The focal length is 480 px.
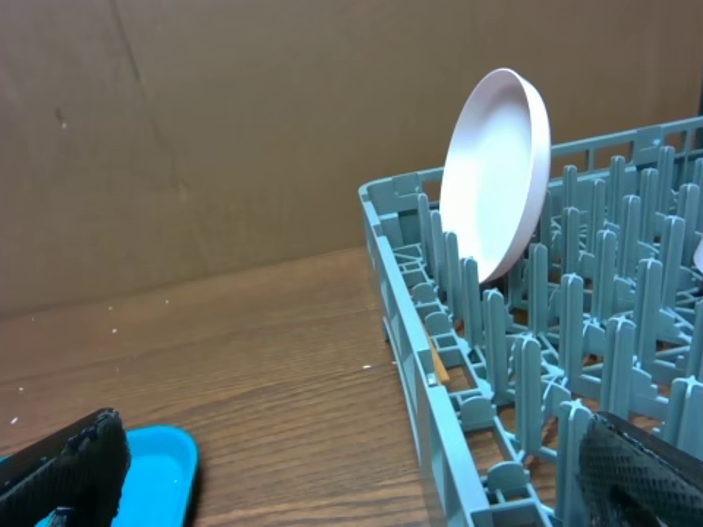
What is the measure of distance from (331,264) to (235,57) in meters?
0.266

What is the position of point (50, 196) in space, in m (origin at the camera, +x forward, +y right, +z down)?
(0.575, -0.367, -0.081)

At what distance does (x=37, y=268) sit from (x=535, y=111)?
62.1cm

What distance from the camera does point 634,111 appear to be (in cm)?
60.6

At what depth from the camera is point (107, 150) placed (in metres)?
0.558

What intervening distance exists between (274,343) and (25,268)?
0.385 metres

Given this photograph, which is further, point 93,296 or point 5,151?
point 93,296

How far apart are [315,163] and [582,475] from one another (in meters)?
0.532

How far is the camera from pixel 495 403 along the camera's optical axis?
32.9 cm

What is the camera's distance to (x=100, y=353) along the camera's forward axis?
511 mm

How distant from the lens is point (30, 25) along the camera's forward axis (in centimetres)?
49.3

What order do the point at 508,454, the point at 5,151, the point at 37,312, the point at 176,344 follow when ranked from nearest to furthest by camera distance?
1. the point at 508,454
2. the point at 176,344
3. the point at 5,151
4. the point at 37,312

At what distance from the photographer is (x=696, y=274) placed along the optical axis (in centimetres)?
39.7

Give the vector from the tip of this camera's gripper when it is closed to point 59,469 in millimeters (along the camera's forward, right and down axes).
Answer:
(-20, -46, -2)

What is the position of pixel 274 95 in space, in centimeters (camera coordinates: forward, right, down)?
(55.2, -8.9, -19.5)

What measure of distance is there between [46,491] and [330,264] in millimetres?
537

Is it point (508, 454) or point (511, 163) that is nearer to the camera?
point (508, 454)

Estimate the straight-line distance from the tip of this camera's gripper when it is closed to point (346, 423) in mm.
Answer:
270

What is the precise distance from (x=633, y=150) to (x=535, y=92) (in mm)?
283

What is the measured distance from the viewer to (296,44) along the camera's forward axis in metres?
0.530

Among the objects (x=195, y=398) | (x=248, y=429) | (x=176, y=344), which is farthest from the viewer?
(x=176, y=344)

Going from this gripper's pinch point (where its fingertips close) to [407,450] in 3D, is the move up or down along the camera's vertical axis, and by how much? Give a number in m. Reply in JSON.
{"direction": "down", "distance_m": 0.091}

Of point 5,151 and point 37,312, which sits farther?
point 37,312

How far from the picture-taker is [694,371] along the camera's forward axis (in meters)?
0.274

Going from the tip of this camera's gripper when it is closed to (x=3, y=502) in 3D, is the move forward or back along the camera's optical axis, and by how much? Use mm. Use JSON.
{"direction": "back", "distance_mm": 31}

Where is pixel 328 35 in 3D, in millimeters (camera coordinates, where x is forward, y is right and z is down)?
(529, -25, -255)

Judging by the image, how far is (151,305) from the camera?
0.596m
